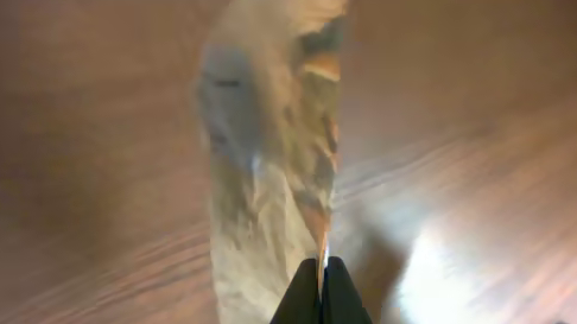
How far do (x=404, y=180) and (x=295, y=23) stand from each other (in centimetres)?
20.5

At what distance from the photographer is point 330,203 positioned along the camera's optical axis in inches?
14.97

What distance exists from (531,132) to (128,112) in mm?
523

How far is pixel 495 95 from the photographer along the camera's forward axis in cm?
49.3

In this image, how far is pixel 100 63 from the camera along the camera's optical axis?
29.7 centimetres

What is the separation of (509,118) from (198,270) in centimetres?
44.4

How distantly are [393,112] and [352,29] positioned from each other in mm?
100

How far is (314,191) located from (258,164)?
62mm

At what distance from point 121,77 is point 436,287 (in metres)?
0.39

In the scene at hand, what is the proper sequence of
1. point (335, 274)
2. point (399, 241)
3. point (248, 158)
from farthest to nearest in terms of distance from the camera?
1. point (399, 241)
2. point (248, 158)
3. point (335, 274)

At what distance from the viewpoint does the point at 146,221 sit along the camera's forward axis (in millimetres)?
310

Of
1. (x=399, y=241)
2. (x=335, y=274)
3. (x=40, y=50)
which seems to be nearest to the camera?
(x=335, y=274)

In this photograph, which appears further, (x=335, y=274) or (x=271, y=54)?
(x=271, y=54)

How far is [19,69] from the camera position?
0.28m

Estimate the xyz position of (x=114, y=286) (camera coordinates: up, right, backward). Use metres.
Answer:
(-0.091, -0.127, -0.301)

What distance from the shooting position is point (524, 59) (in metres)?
0.52

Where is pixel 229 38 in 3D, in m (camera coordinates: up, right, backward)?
(0.108, -0.051, -0.338)

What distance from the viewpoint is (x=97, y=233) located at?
0.30 m

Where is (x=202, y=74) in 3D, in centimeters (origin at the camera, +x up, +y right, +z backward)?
(7.4, -7.2, -32.9)

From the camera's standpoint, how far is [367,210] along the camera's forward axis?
399 millimetres

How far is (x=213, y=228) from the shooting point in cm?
33.2

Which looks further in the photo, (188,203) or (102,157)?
(188,203)

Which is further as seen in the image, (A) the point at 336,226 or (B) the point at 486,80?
(B) the point at 486,80
